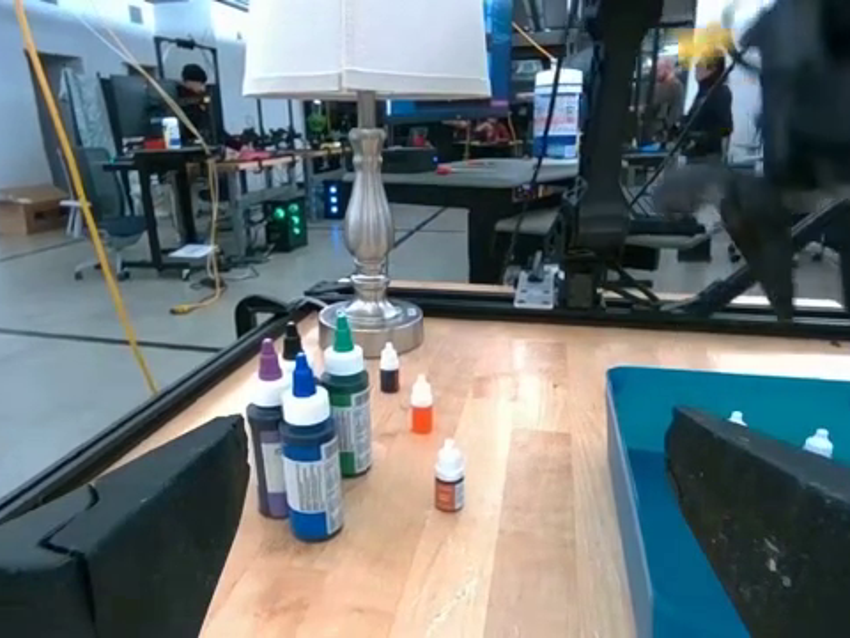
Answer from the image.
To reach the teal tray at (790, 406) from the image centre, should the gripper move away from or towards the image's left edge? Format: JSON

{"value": "away from"}

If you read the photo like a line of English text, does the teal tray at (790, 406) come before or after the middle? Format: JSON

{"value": "after"}

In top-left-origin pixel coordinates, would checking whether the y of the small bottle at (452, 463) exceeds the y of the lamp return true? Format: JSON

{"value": "yes"}

